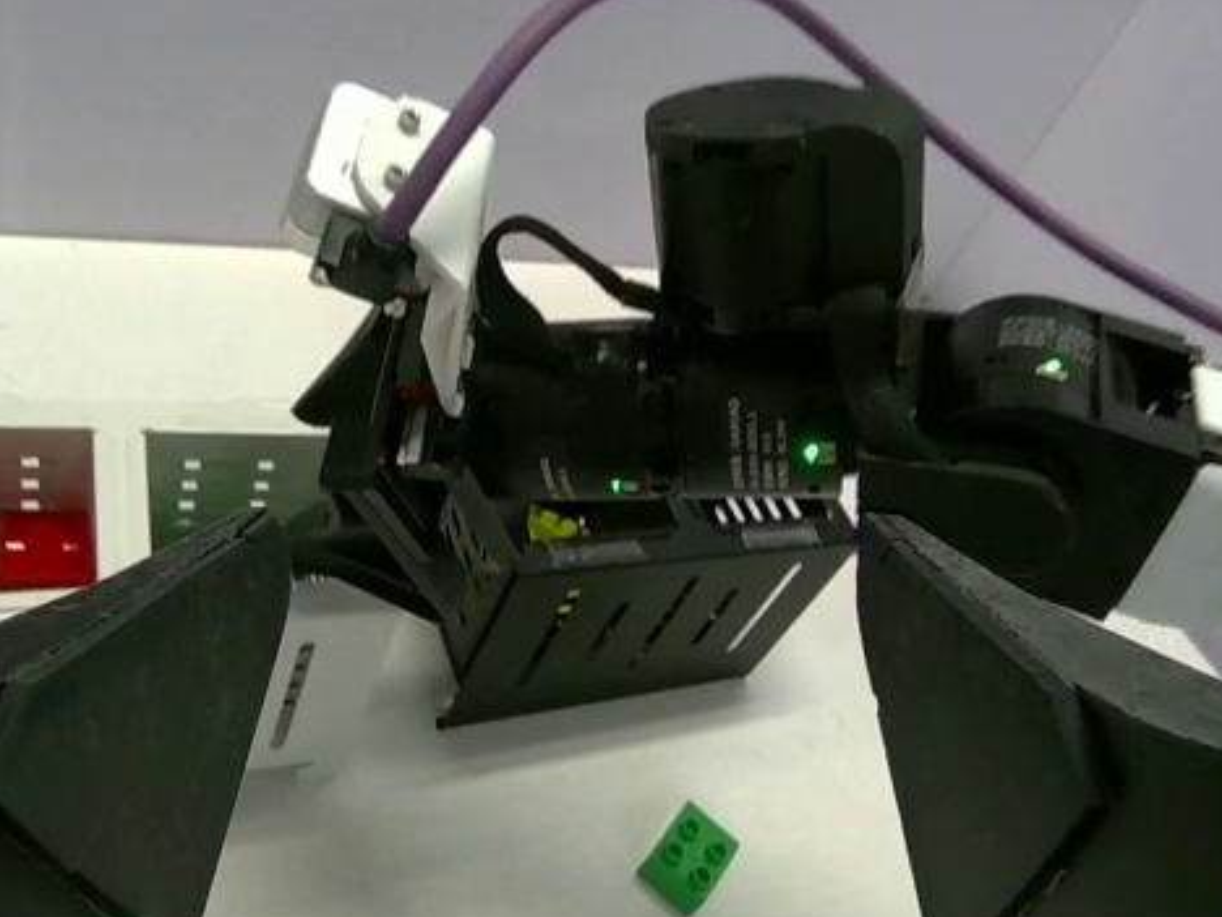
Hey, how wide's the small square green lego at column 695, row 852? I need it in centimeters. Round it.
4 cm
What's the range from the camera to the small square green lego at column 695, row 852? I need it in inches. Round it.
19 in
